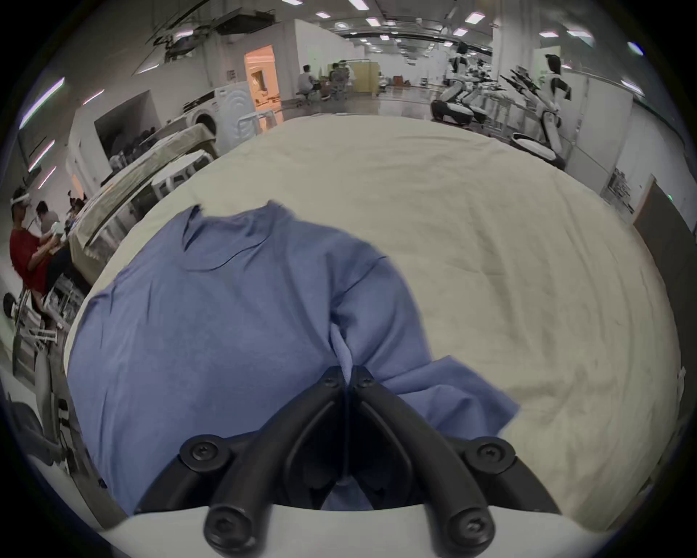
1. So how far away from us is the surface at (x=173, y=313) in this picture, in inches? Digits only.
5.7
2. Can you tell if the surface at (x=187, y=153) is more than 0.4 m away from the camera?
yes
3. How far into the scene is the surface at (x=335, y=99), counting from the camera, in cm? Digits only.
450.2
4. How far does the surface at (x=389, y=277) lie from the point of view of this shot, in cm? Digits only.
14.6
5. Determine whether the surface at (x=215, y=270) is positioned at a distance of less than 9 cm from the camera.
no
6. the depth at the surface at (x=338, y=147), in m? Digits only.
0.378
